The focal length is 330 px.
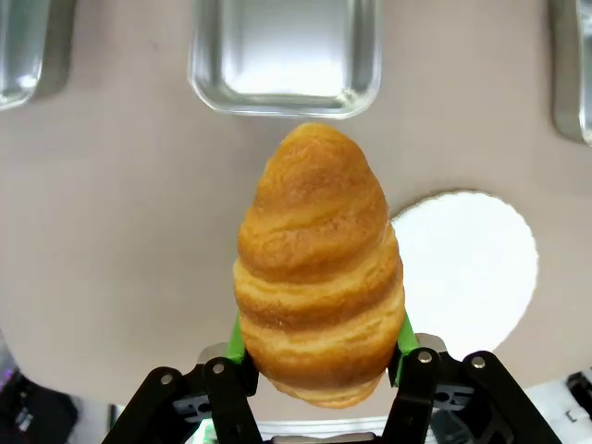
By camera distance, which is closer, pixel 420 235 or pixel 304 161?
pixel 304 161

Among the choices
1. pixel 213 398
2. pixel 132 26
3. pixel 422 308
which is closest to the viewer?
pixel 213 398

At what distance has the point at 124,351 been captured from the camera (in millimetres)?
341

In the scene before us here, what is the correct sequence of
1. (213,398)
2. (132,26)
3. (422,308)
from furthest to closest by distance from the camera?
1. (422,308)
2. (132,26)
3. (213,398)

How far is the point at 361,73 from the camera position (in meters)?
0.242

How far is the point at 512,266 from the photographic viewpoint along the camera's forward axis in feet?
1.037

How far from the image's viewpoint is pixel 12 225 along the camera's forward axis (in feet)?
0.925

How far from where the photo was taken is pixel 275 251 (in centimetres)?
9.7

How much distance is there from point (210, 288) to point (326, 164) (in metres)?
0.255

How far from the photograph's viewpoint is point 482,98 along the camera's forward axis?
261 mm

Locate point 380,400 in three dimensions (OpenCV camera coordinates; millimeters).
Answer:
(100, 208, 389)

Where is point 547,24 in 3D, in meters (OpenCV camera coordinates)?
(0.256, -0.225, 0.228)

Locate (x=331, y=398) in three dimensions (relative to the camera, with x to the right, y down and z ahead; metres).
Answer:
(0.011, 0.058, 0.113)

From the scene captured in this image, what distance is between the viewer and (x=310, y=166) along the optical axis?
9.3cm

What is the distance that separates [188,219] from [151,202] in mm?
39

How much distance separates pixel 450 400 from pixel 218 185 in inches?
9.71

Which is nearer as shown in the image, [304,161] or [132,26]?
[304,161]

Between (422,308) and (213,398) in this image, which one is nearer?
(213,398)

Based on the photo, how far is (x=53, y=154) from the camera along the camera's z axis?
261 millimetres

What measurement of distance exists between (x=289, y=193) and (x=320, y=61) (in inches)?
8.01

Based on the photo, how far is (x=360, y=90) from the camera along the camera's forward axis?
24.6 cm

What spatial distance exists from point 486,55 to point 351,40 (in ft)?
0.431

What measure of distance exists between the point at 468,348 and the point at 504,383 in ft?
1.039
